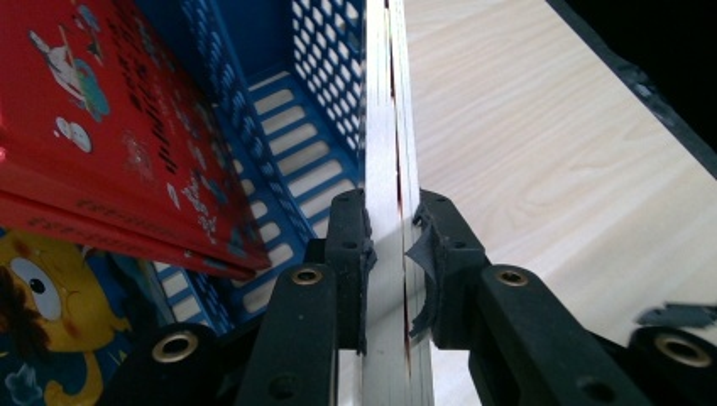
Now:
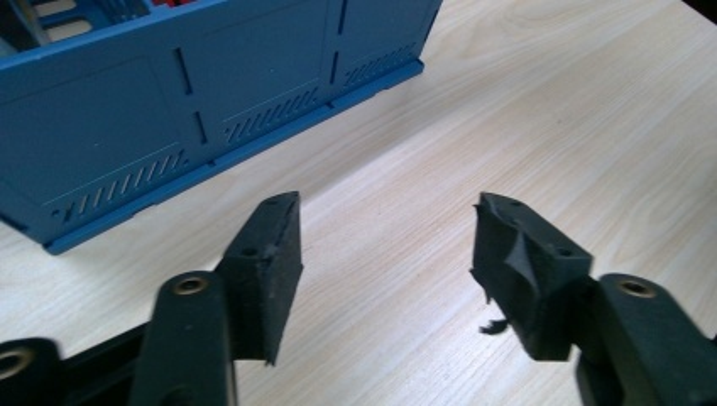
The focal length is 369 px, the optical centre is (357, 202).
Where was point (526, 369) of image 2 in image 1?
out of view
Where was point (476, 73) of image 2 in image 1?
hidden
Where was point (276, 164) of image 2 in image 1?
hidden
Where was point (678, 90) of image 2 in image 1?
[668, 280]
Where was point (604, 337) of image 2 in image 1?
on the gripper
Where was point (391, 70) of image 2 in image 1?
hidden
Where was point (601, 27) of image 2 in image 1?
[607, 207]
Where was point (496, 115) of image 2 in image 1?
hidden
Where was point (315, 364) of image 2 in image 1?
out of view
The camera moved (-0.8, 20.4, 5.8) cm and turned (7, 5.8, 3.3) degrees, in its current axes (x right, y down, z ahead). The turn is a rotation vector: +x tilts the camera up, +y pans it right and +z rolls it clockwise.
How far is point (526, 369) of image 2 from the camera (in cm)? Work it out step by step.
In image 1: out of view, so can't triangulate
Estimated depth ≈ 18.7 cm
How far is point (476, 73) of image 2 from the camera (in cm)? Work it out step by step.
In image 1: hidden, so can't triangulate
Estimated depth ≈ 28.3 cm
